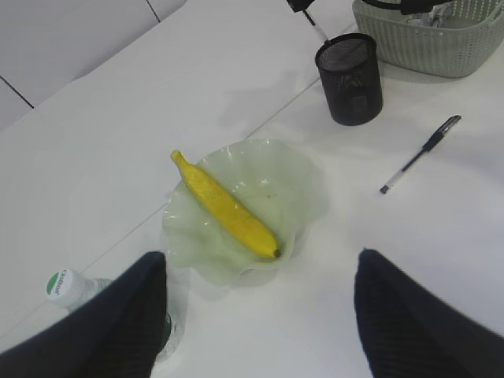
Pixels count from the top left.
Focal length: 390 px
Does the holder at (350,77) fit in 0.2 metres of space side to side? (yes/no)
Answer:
Yes
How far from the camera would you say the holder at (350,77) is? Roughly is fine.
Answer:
53 centimetres
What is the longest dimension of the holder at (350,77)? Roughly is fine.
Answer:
13 centimetres
